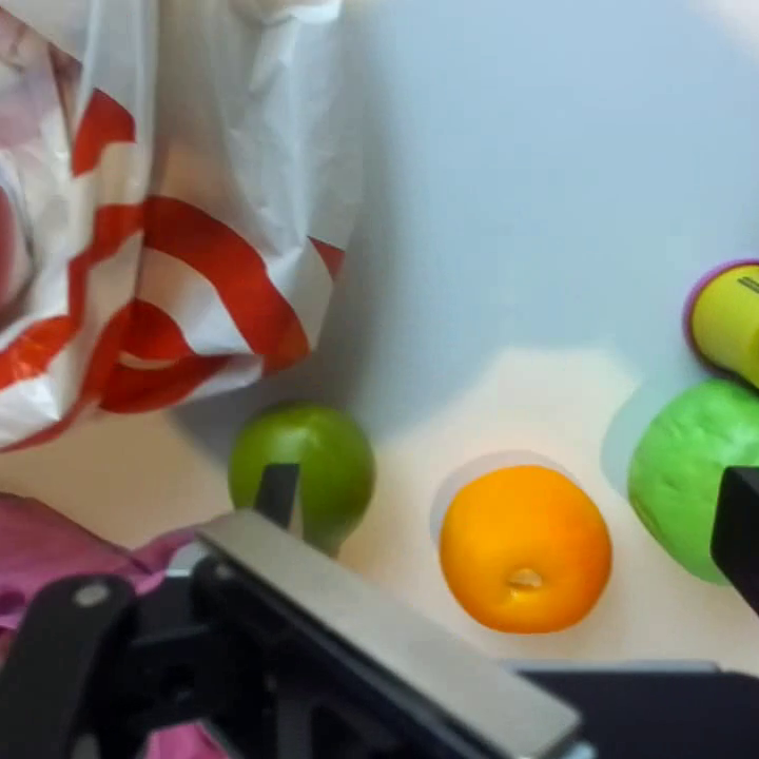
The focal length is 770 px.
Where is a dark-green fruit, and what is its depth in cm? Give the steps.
Location: (320, 465)
Edges: (239, 434), (371, 500)
Span in the image = √((371 − 239)² + (500 − 434)²) = 148 px
Actual span ≈ 6.4 cm
Distance = focal length × actual span / span in the image = 770 × 6.4 / 148 = 33.3 cm
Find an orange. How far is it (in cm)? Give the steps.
Location: (527, 548)
Edges: (504, 452), (540, 634)
Span in the image = √((540 − 504)² + (634 − 452)²) = 186 px
Actual span ≈ 8.4 cm
Distance = focal length × actual span / span in the image = 770 × 8.4 / 186 = 34.8 cm
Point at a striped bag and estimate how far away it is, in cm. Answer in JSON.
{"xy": [195, 274], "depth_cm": 30.9}
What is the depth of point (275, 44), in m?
0.28
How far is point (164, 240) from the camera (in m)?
0.31
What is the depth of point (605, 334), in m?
0.35
